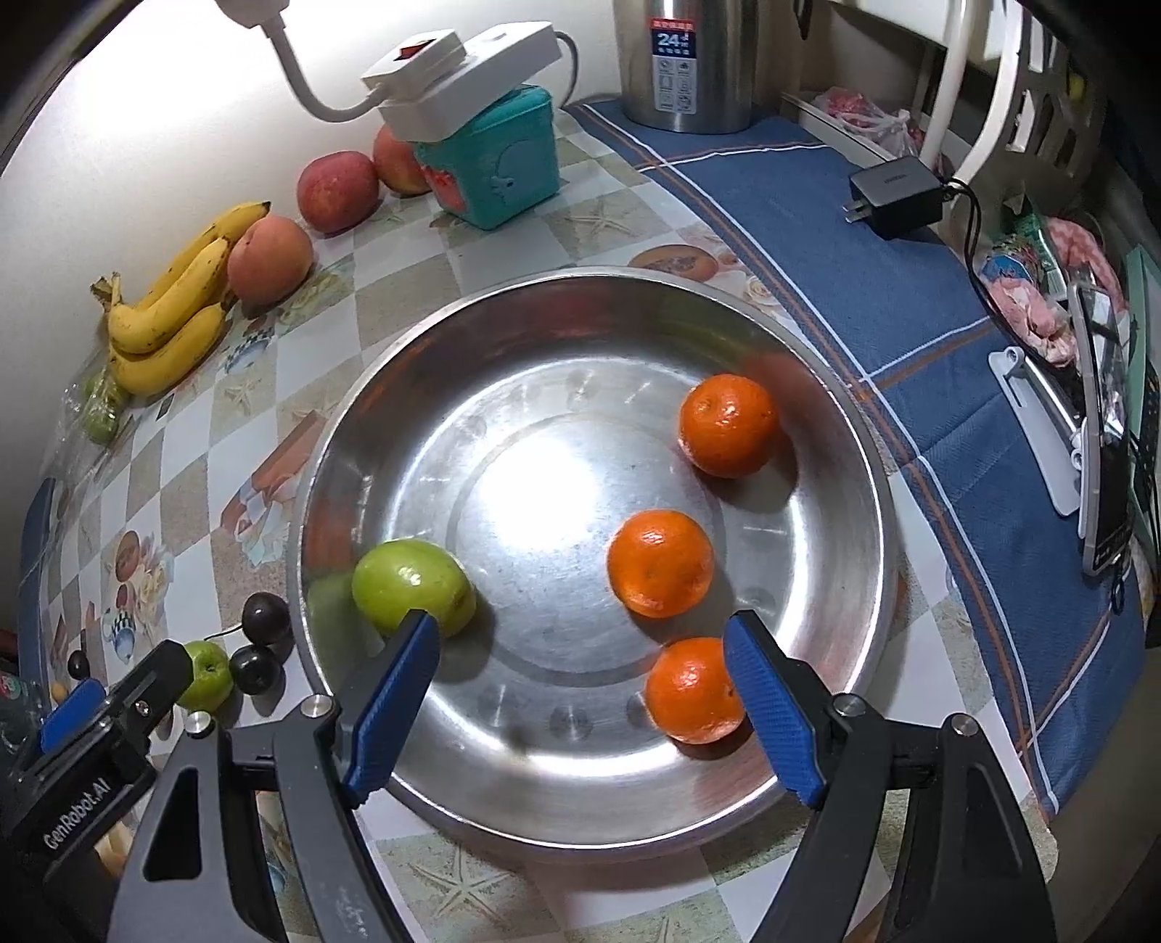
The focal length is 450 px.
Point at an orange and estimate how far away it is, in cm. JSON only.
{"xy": [659, 561], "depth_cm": 13.8}
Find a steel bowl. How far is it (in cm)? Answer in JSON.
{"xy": [514, 427], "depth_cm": 19.6}
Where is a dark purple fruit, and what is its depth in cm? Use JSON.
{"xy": [255, 669], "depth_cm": 15.4}
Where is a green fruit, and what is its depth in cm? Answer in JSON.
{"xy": [405, 574], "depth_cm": 14.5}
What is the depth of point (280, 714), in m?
0.163
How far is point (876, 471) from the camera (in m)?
0.136
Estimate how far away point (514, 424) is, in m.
0.196
